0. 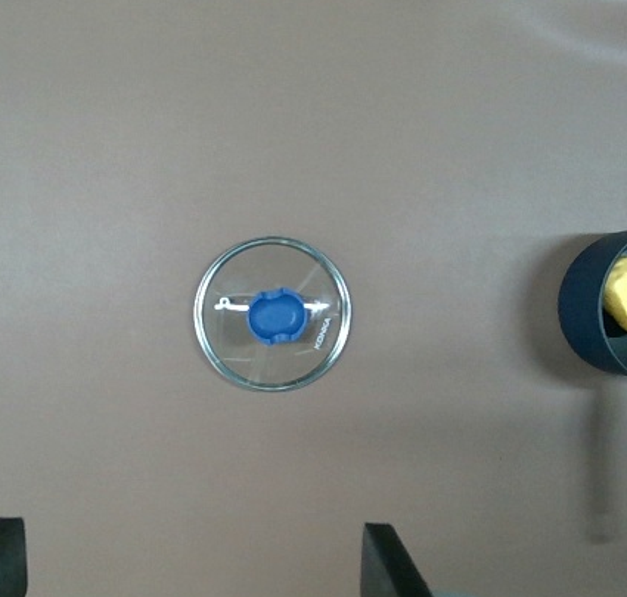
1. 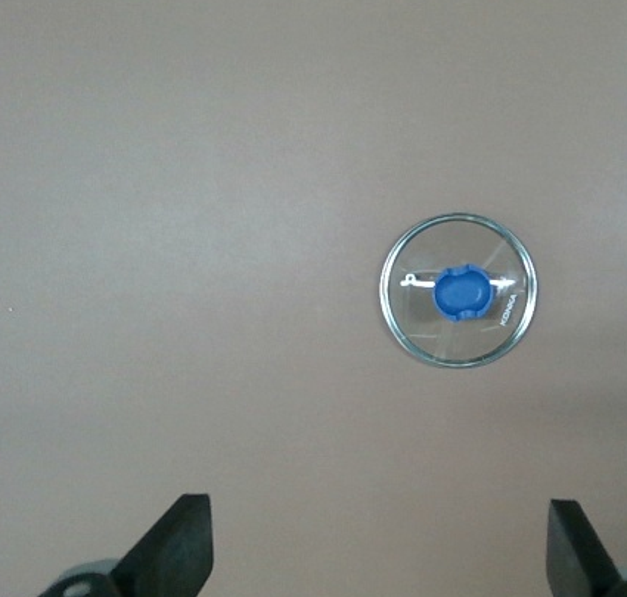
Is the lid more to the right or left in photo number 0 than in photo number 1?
Left
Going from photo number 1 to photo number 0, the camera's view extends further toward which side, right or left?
Right
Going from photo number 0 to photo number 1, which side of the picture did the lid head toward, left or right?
Right
